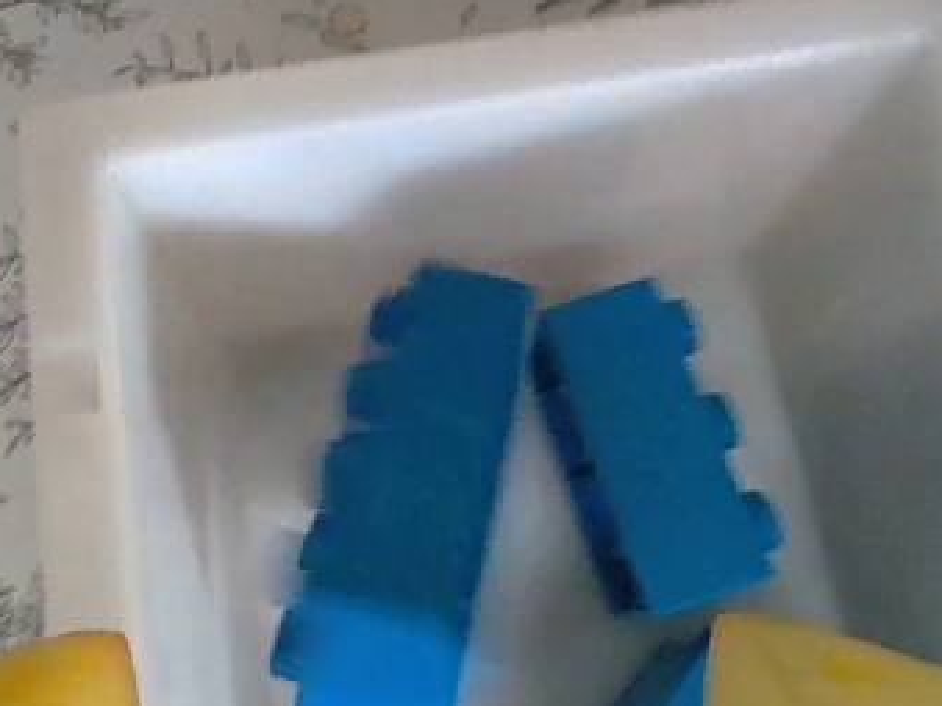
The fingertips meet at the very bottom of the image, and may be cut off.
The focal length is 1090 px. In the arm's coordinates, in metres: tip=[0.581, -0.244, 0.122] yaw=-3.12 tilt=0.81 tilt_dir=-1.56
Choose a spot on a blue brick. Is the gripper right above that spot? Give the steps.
Blue brick: pixel (679, 537)
Where the gripper would land: (416, 682)
Error right in the picture ≈ 0.038 m
Error up in the picture ≈ 0.019 m
Picture right, in the arm's axes = (cos(yaw), sin(yaw)) = (cos(-3.12), sin(-3.12)) = (-1.000, -0.022)
Picture up, in the arm's axes = (-sin(yaw), cos(yaw)) = (0.022, -1.000)
Move = error right × picture right + error up × picture up = 0.038 × (-1.000, -0.022) + 0.019 × (0.022, -1.000) = (-0.038, -0.020) m
New position = tip + move = (0.581, -0.244) + (-0.038, -0.020) = (0.543, -0.264) m
Length of the move = √((-0.038)² + (-0.020)²) = 0.043 m
Lined up (within 0.02 m)? 0.043 ≥ 0.02, so no
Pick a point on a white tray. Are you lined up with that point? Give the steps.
White tray: pixel (826, 162)
Where the gripper would land: (416, 682)
Error right in the picture ≈ 0.059 m
Error up in the picture ≈ 0.069 m
Picture right, in the arm's axes = (cos(yaw), sin(yaw)) = (cos(-3.12), sin(-3.12)) = (-1.000, -0.022)
Picture up, in the arm's axes = (-sin(yaw), cos(yaw)) = (0.022, -1.000)
Move = error right × picture right + error up × picture up = 0.059 × (-1.000, -0.022) + 0.069 × (0.022, -1.000) = (-0.057, -0.070) m
New position = tip + move = (0.581, -0.244) + (-0.057, -0.070) = (0.524, -0.314) m
Length of the move = √((-0.057)² + (-0.070)²) = 0.090 m
Lined up (within 0.02 m)? 0.090 ≥ 0.02, so no
